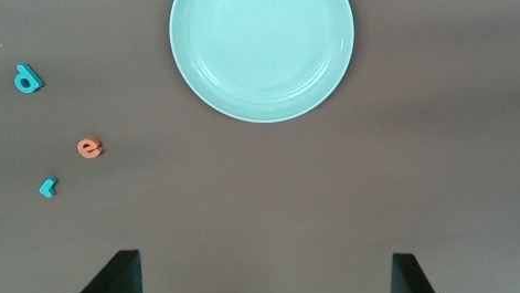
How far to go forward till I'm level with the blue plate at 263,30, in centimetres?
33.0
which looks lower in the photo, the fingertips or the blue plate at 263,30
the fingertips
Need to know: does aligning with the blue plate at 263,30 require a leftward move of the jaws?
yes
